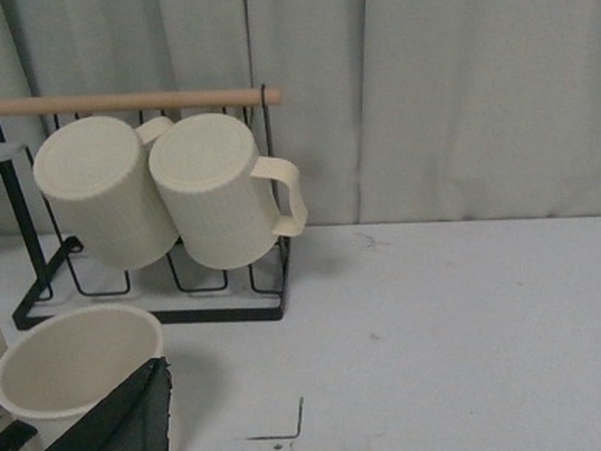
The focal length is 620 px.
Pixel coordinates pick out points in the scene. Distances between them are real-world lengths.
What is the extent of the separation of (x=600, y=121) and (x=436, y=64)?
0.549 feet

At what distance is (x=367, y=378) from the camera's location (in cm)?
45.2

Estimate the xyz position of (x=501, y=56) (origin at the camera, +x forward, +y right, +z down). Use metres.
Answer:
(0.512, 0.171, -0.144)

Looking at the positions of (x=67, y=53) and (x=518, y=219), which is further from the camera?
(x=518, y=219)

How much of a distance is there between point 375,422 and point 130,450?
35.5 cm

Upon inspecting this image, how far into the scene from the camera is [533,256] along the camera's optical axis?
0.574 meters

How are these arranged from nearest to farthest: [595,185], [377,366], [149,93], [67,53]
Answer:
1. [377,366]
2. [149,93]
3. [67,53]
4. [595,185]

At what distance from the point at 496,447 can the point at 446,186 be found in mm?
278

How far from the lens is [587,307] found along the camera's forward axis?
0.503 m

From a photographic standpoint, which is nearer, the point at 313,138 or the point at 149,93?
the point at 149,93

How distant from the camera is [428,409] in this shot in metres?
0.422

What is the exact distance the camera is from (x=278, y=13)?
0.496m

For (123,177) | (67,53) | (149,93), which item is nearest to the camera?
(123,177)

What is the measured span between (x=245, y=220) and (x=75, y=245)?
22.5cm

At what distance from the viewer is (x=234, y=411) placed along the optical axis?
17.13 inches

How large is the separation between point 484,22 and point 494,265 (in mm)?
219

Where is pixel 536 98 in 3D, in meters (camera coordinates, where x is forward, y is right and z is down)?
(0.534, 0.211, -0.113)

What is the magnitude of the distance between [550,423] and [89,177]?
35.0cm

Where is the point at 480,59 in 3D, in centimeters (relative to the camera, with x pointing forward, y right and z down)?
(51.4, 15.4, -14.1)

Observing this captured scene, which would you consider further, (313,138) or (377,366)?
(313,138)

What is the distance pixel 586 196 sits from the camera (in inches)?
23.70

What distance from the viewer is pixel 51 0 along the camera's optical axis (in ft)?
1.675

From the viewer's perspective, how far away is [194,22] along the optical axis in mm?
498
